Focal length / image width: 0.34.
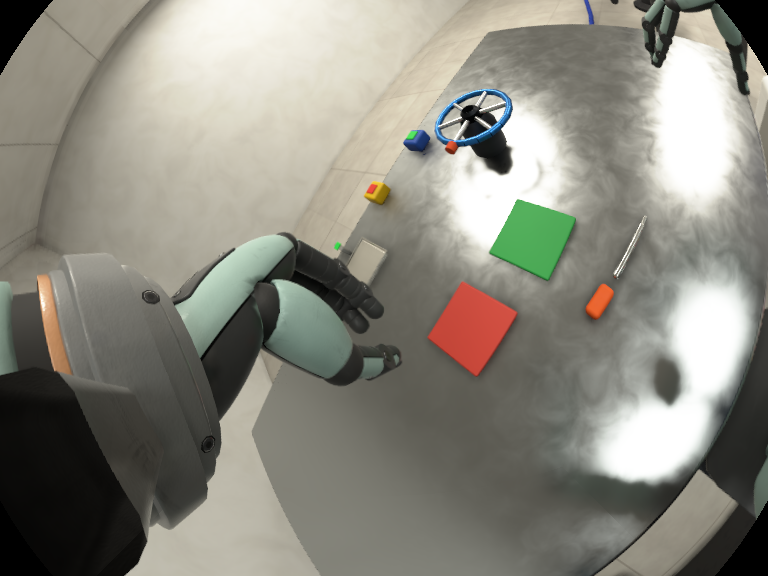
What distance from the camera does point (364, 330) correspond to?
16.3cm

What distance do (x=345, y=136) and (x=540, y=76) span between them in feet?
10.16

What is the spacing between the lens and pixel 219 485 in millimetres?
1134

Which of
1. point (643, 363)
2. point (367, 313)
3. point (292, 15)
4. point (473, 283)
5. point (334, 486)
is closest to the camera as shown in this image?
point (367, 313)

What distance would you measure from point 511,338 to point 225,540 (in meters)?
1.78

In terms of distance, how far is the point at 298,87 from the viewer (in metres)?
2.42

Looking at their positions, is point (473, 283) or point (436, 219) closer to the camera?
point (473, 283)

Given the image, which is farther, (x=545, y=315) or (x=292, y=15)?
(x=292, y=15)

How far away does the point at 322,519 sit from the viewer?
0.52 meters

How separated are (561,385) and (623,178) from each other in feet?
1.26

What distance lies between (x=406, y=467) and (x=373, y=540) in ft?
0.77

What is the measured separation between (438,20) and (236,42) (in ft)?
10.68

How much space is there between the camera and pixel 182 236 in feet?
7.96

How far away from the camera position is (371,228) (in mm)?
739

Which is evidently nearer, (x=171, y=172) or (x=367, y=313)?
(x=367, y=313)

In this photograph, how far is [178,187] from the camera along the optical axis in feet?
7.12

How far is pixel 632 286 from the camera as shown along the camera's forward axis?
0.28 meters

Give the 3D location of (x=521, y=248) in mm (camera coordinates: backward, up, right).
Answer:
(-423, 70, 244)

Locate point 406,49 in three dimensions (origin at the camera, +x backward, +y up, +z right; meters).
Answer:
(-2.810, 3.566, 0.336)

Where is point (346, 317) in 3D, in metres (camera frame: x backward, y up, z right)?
(-0.163, -0.018, -0.023)

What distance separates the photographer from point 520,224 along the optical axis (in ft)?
1.43

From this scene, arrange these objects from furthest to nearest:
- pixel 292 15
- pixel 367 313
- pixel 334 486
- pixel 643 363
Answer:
pixel 292 15 → pixel 334 486 → pixel 643 363 → pixel 367 313

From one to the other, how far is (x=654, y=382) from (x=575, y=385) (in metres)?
0.13
